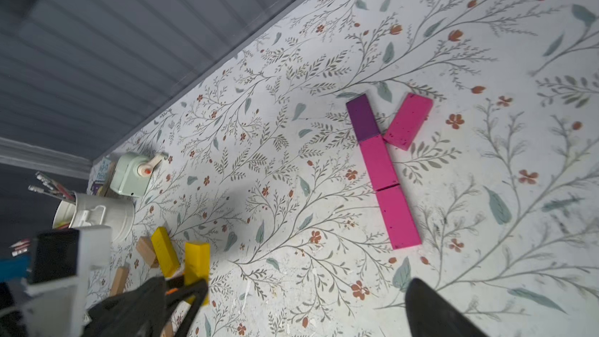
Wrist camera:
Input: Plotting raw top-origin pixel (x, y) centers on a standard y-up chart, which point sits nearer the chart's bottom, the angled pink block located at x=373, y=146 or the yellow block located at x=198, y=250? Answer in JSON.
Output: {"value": "the angled pink block"}
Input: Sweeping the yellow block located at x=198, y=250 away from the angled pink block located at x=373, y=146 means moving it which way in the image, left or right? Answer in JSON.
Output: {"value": "left"}
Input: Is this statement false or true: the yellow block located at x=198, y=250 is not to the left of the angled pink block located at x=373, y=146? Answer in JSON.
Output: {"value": "false"}
